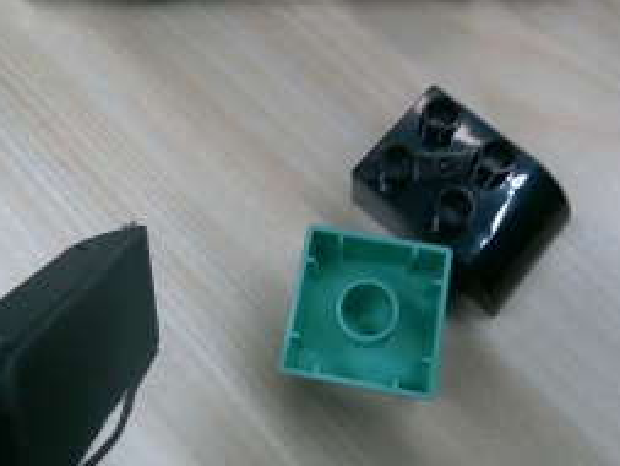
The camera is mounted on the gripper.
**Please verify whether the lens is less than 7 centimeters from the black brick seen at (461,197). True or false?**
false

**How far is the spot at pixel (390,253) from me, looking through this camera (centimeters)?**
11.9 centimeters

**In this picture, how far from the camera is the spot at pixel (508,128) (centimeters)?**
14.5 centimeters

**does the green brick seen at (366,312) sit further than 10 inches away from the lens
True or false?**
false

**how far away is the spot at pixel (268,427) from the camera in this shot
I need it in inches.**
5.1 inches

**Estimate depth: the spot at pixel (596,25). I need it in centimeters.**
15.2 centimeters

